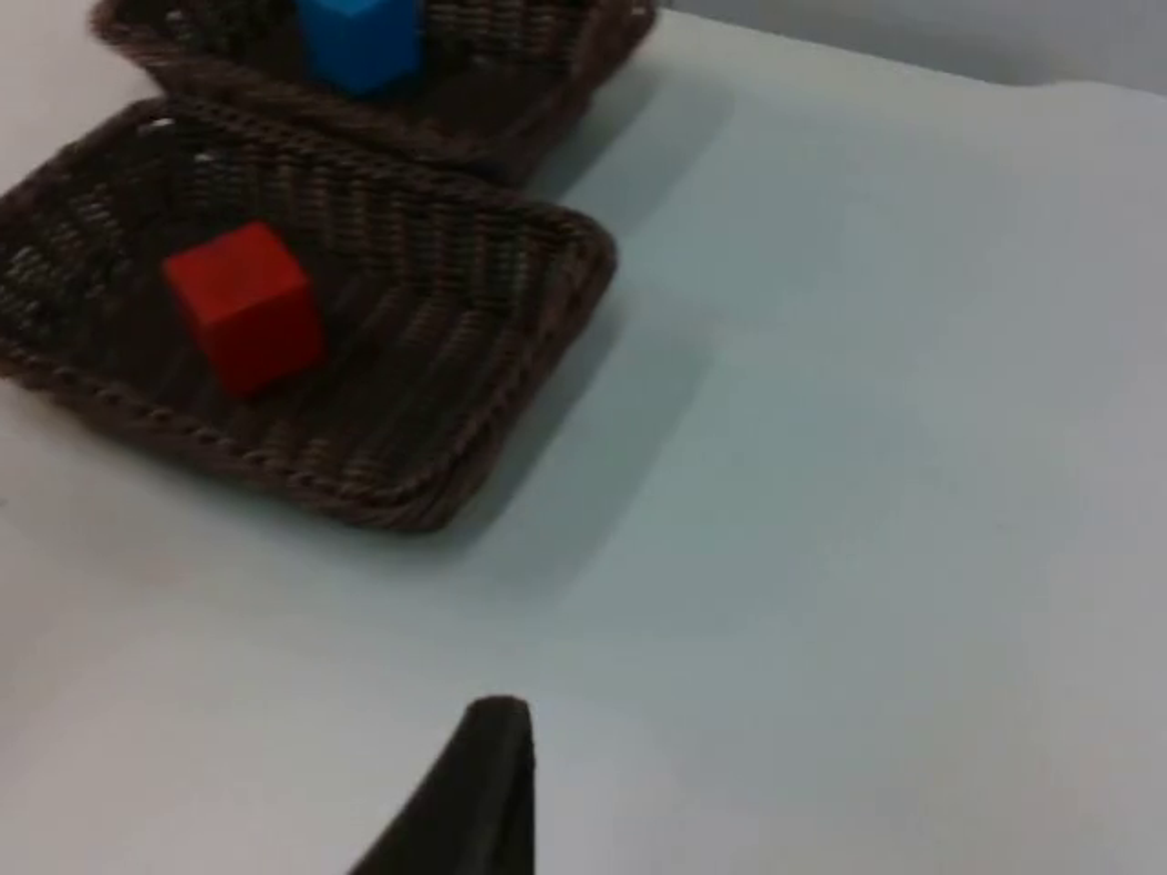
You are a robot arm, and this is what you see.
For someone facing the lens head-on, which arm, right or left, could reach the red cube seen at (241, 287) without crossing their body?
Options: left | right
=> right
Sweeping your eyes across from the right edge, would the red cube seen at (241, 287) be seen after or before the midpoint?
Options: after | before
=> after
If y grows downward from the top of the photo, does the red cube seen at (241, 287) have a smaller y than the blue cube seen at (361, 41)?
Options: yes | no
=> no
